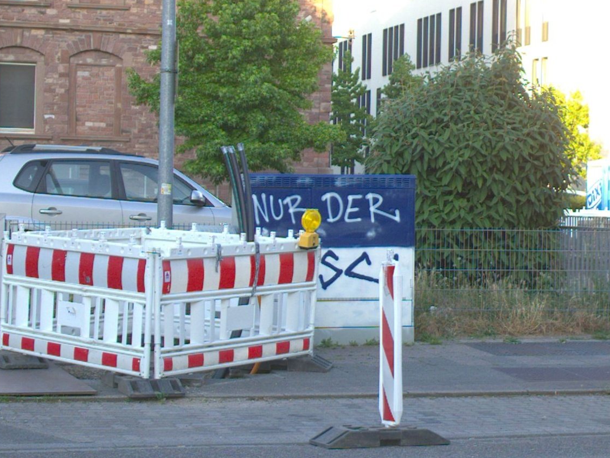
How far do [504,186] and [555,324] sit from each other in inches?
87.2

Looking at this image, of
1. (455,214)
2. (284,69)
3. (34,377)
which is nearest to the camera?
(34,377)

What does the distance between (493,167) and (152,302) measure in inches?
274

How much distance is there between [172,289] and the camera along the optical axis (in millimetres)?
14039

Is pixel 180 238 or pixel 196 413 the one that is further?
pixel 180 238

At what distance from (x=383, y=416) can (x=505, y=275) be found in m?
7.41

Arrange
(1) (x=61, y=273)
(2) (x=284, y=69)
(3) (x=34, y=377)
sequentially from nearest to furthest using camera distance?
(3) (x=34, y=377)
(1) (x=61, y=273)
(2) (x=284, y=69)

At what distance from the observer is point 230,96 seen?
4684 cm

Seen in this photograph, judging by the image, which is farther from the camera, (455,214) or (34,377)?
(455,214)

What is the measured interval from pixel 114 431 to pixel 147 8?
1692 inches

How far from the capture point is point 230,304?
1735 cm

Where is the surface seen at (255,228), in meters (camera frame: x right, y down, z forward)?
(-0.46, -0.01, 17.15)

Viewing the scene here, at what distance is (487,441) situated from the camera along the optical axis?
11803 mm

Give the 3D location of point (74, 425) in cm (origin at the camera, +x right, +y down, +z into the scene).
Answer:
(-151, 128, 1221)

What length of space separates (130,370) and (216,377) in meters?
0.74

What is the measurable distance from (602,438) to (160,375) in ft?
11.7

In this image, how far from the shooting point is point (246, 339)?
1480 centimetres

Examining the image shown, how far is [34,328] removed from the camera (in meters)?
15.3

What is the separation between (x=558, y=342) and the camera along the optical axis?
17574 mm

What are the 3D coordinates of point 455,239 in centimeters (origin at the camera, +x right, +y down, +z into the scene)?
(166, 11, 2043)

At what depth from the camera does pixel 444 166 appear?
20.3 metres

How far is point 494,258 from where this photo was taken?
20762 millimetres
